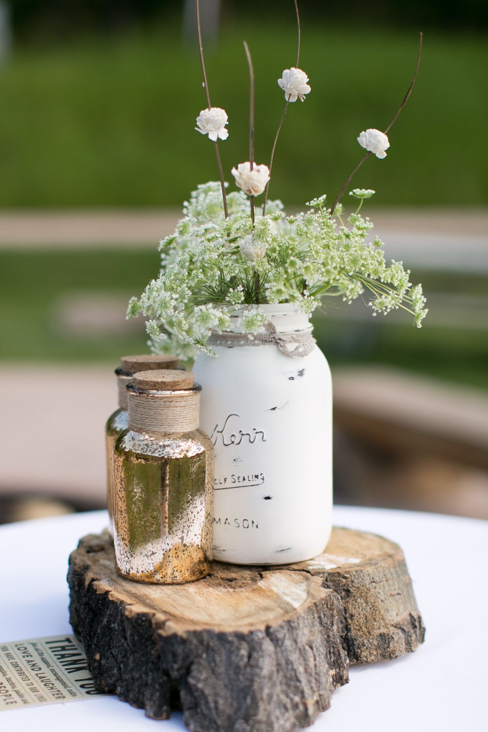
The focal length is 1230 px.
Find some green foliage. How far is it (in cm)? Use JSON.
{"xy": [263, 270], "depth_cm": 80.5}
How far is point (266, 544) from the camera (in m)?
0.838
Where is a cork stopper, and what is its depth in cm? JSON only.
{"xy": [164, 380], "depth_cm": 78.9}
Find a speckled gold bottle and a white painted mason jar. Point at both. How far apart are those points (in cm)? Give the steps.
Speckled gold bottle: pixel (163, 483), depth ~ 78.4 cm
White painted mason jar: pixel (270, 444), depth ~ 82.9 cm
Gap in the image plane ~ 7.3 cm
Depth gap = 82.9 - 78.4 = 4.5 cm
Total distance = sqrt(gap in the image plane**2 + depth gap**2) = sqrt(7.3**2 + 4.5**2) = 8.6 cm
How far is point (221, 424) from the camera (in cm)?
83.4
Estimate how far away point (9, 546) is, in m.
1.013
